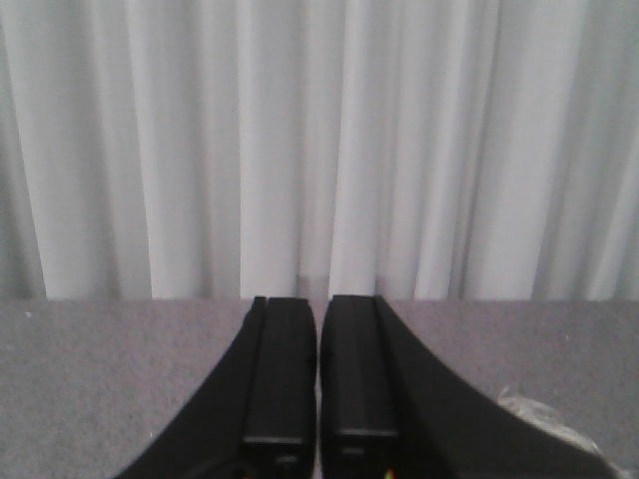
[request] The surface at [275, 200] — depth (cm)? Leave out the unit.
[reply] 70.1
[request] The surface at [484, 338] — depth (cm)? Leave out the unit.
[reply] 66.9
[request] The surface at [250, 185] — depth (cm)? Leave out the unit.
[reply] 68.3
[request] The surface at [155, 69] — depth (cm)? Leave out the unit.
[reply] 63.3
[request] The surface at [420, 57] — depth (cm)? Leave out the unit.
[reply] 64.8
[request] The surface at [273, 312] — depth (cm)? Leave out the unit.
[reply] 10.7
